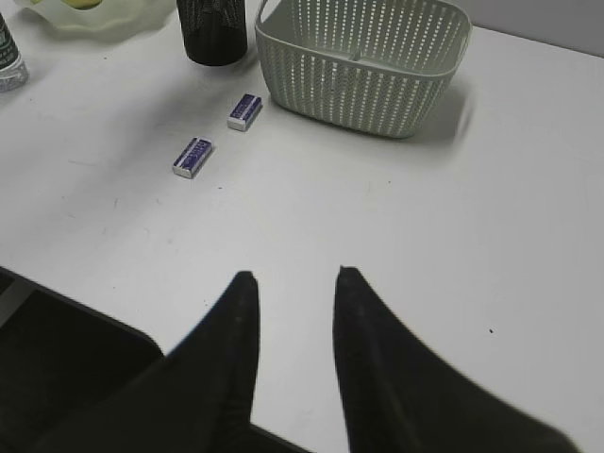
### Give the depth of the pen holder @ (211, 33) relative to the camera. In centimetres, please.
53.3

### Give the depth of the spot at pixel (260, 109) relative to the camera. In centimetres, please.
51.3

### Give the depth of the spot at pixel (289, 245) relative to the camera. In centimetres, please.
40.4

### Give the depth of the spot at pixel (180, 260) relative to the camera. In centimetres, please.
39.2

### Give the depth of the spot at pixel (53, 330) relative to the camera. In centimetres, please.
113.4

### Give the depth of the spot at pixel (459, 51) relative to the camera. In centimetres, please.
45.2

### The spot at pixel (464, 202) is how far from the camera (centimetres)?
44.0

